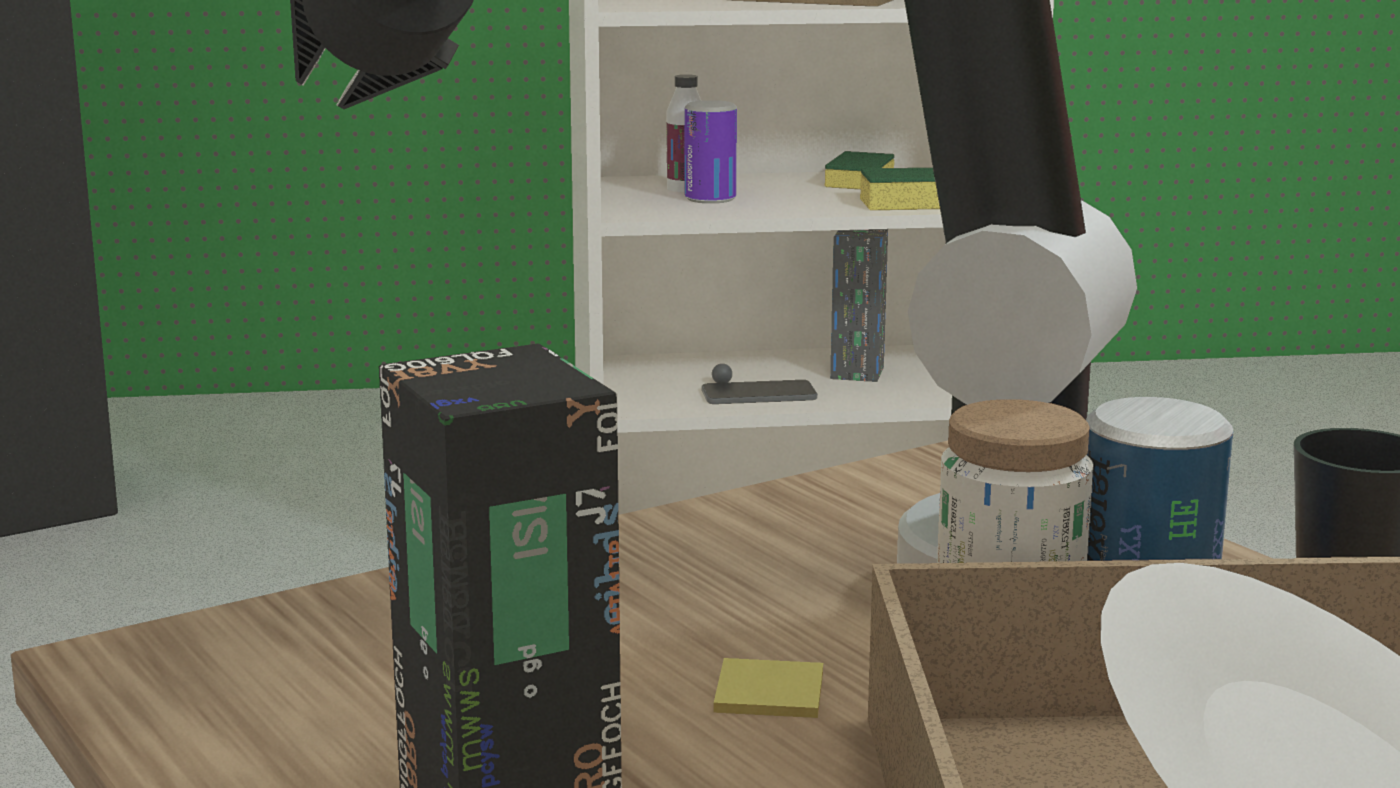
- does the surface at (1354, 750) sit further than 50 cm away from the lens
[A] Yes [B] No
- A
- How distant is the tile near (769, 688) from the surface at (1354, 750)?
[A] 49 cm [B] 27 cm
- B
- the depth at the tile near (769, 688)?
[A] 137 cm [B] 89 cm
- B
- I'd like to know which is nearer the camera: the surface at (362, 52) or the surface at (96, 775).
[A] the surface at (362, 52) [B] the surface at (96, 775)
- B
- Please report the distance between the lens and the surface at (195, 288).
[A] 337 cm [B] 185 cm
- A
